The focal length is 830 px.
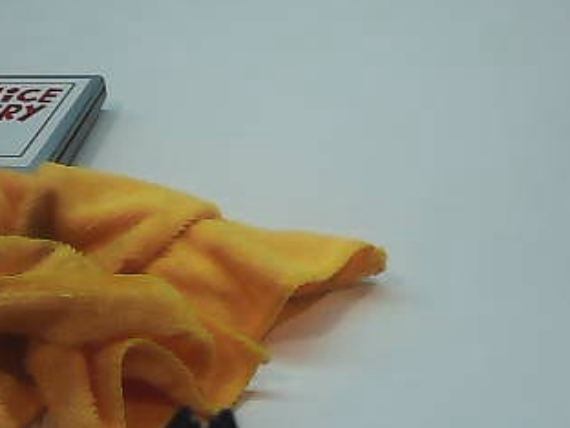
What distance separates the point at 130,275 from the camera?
0.288m

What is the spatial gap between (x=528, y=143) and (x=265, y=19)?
0.717ft

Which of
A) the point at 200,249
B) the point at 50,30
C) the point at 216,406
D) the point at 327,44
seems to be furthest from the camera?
the point at 50,30

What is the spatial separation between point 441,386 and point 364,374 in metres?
0.026

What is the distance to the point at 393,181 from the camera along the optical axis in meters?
0.388

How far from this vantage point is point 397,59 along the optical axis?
490 mm

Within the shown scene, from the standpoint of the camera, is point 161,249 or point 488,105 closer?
point 161,249

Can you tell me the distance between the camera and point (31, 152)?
39.5 cm

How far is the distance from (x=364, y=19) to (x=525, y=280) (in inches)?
10.40

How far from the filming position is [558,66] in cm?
46.7

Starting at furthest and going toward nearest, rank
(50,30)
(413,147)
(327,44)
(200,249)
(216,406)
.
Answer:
(50,30) > (327,44) > (413,147) > (200,249) > (216,406)

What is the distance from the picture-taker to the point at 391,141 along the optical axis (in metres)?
0.416

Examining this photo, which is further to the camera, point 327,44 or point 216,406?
point 327,44

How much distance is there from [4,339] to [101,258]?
0.042 metres

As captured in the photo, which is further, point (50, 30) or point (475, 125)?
point (50, 30)

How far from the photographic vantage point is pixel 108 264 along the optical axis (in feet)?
0.992

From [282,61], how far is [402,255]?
19.4 centimetres

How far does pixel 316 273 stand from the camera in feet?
1.035

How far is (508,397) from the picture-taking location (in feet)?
0.937

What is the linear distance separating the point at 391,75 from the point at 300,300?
191 millimetres

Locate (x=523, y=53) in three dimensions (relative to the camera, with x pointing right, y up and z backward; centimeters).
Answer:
(14.1, 9.4, -48.3)

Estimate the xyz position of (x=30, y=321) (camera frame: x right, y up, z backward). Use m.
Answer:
(-0.084, -0.035, -0.280)

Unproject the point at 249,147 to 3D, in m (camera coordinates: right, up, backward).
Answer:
(-0.018, 0.034, -0.420)
